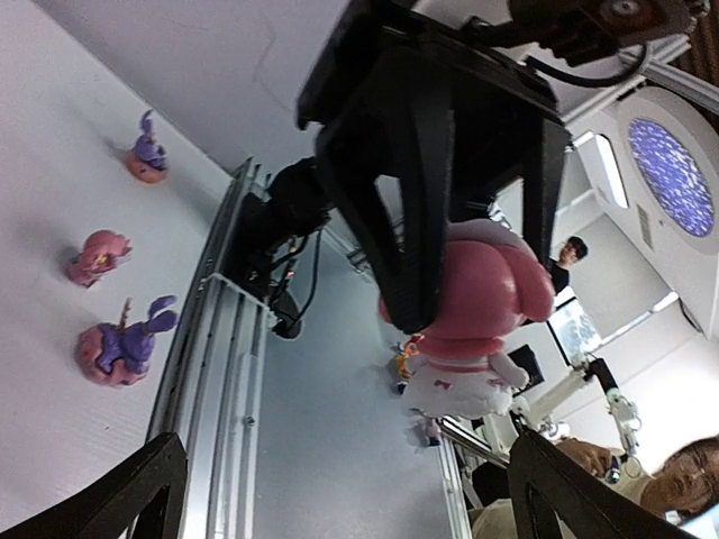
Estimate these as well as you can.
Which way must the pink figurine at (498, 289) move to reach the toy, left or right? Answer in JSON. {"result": "left"}
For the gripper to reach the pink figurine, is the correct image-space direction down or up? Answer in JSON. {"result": "up"}
